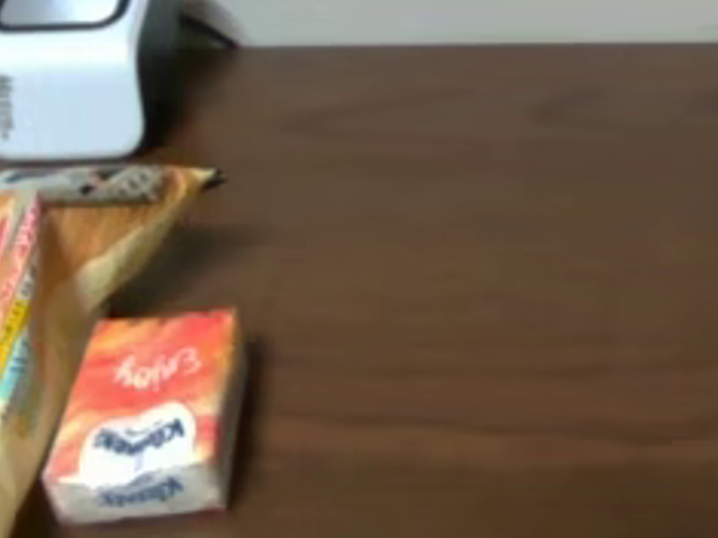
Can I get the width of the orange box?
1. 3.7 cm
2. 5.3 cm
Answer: 2
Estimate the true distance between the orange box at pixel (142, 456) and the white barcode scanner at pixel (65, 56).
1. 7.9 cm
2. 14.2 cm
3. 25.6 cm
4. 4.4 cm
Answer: 3
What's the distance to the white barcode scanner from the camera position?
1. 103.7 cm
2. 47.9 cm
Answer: 2
